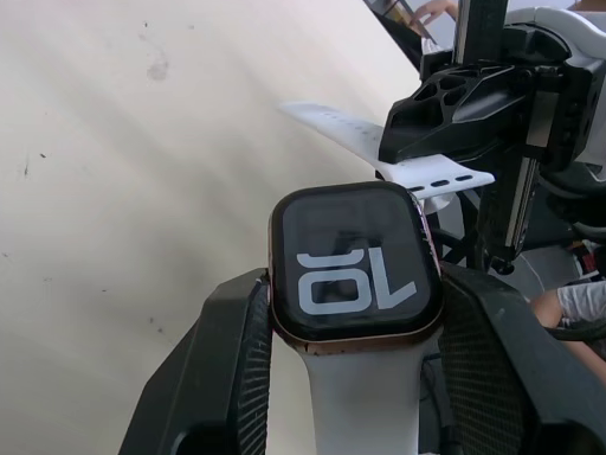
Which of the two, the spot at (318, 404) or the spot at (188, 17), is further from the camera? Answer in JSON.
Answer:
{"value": "spot at (188, 17)"}
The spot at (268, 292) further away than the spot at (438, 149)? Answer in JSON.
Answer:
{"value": false}
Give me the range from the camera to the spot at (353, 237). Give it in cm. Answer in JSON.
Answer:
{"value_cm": 9.8}
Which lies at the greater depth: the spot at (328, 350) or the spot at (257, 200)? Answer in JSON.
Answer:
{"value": "spot at (257, 200)"}
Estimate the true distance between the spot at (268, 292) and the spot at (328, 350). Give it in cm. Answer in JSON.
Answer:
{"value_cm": 1.7}
